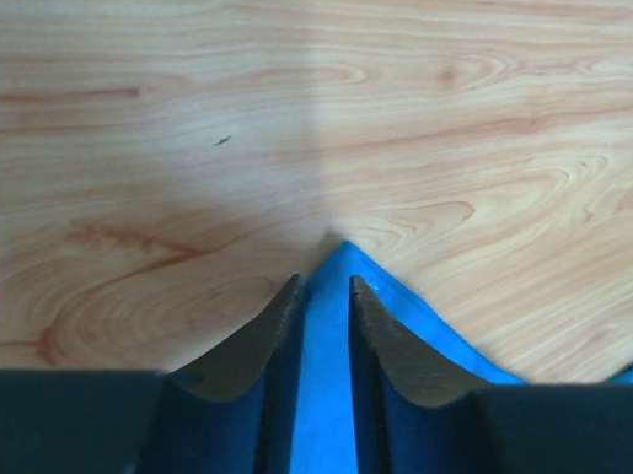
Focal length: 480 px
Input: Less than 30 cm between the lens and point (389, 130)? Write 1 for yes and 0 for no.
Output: 1
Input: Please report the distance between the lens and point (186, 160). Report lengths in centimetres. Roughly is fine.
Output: 12
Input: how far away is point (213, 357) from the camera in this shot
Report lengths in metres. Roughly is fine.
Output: 0.09
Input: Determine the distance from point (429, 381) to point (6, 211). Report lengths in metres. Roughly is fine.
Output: 0.10
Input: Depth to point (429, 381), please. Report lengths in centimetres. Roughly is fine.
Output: 8
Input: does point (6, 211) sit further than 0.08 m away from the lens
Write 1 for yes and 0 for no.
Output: 1
